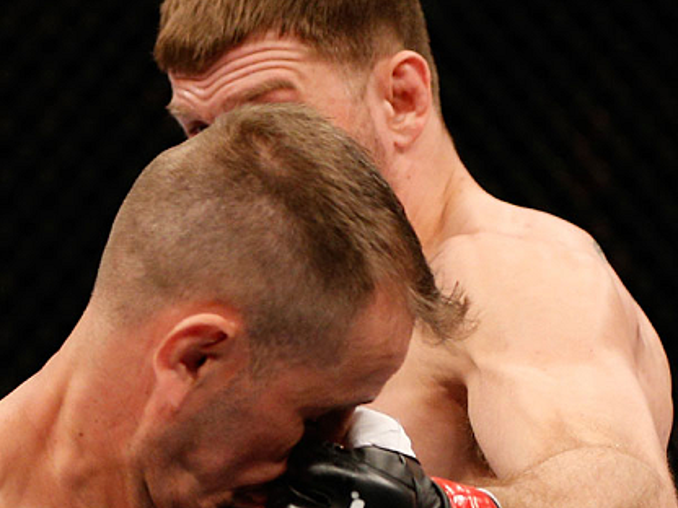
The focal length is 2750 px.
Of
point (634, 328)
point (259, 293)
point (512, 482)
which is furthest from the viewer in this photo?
point (634, 328)

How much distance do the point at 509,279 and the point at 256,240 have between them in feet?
2.36

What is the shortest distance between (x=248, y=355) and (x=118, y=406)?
0.39 feet

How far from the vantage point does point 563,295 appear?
2.49 m

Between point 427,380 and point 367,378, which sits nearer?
point 367,378

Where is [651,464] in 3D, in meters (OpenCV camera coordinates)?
(0.26, 0.18, 2.29)

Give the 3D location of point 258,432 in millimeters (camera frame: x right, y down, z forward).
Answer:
(-56, 124, 1912)

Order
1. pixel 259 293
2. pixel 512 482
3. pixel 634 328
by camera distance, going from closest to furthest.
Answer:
pixel 259 293 < pixel 512 482 < pixel 634 328

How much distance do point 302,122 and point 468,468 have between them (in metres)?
0.84

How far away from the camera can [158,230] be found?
1889 millimetres

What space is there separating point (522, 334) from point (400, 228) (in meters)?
0.57

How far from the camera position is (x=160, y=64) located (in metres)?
2.97

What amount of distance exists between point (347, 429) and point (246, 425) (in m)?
0.11

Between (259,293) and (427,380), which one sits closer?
(259,293)

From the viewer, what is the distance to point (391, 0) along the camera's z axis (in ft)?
9.78

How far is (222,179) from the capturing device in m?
1.87

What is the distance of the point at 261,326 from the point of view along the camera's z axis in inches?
73.3

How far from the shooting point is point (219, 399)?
1.90 meters

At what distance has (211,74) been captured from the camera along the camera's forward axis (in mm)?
2843

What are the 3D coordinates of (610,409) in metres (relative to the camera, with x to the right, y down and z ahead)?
(0.23, 0.13, 2.33)

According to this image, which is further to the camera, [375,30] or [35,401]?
[375,30]

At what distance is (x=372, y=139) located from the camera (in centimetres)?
285

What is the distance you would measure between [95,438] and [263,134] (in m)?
0.26
